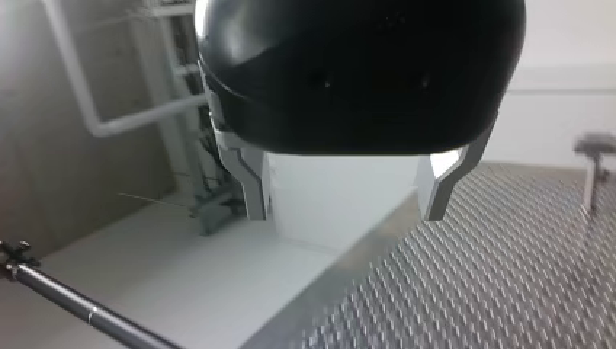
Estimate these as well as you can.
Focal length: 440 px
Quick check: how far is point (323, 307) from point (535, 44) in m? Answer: 0.98 m.
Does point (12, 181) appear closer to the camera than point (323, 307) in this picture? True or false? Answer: False.
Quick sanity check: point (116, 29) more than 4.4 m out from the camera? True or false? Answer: False.
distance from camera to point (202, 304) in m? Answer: 1.70 m.
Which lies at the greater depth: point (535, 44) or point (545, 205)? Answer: Point (535, 44).
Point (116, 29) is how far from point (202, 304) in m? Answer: 1.55 m.
